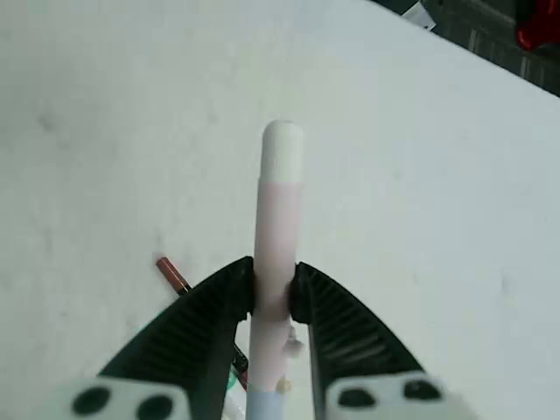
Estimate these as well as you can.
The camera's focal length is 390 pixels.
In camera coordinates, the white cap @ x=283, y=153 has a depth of 12 cm.
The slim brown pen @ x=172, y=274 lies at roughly 28 cm from the camera.
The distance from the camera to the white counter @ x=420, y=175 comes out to 36 cm.
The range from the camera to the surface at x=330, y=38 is 34 cm.
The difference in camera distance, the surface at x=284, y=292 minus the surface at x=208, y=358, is 4 cm.
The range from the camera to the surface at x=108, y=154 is 28 cm.
